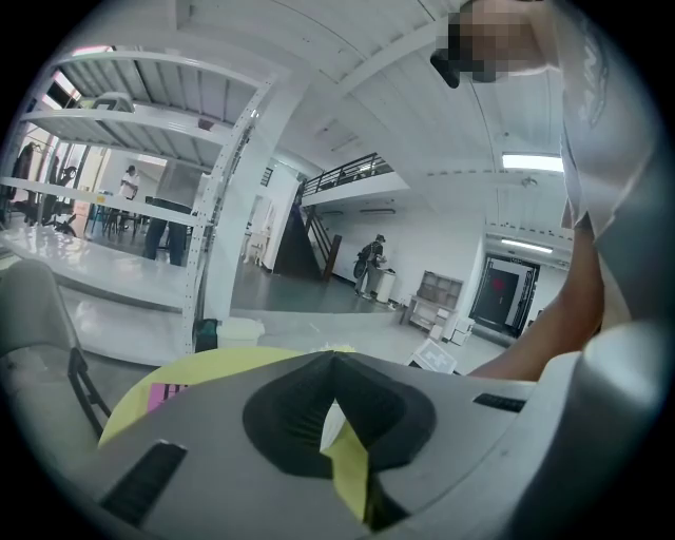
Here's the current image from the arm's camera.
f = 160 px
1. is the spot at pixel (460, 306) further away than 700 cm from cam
no
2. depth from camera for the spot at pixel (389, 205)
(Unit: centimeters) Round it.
421
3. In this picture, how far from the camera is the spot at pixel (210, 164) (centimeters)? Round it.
88
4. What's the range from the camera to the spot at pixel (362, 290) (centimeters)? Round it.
414
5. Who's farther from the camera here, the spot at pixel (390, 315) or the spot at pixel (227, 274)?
spot at pixel (390, 315)
